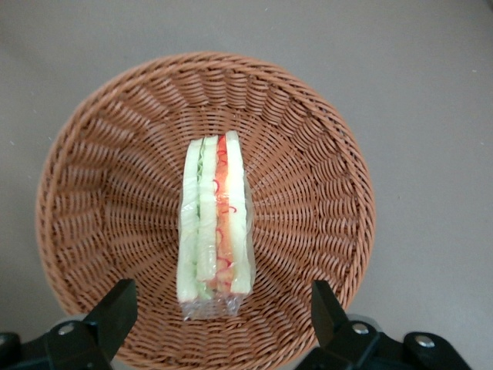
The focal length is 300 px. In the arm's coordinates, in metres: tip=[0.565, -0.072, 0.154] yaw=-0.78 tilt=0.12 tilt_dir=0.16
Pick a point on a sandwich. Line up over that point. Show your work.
Sandwich: pixel (214, 227)
Going straight down, the gripper lands at: (226, 263)
Offset right in the picture ≈ -0.008 m
Offset up in the picture ≈ 0.022 m
Picture right, in the arm's axes = (cos(yaw), sin(yaw)) = (cos(-0.78), sin(-0.78)) = (0.711, -0.703)
Picture up, in the arm's axes = (-sin(yaw), cos(yaw)) = (0.703, 0.711)
Move = offset right * picture right + offset up * picture up = -0.008 * (0.711, -0.703) + 0.022 * (0.703, 0.711) = (0.010, 0.021) m
Goal = tip + move = (0.565, -0.072) + (0.010, 0.021) = (0.575, -0.051) m
Length of the move = sqrt(0.010^2 + 0.021^2) = 0.023 m
Lined up before moving (within 0.02 m)? 0.023 >= 0.02, so no
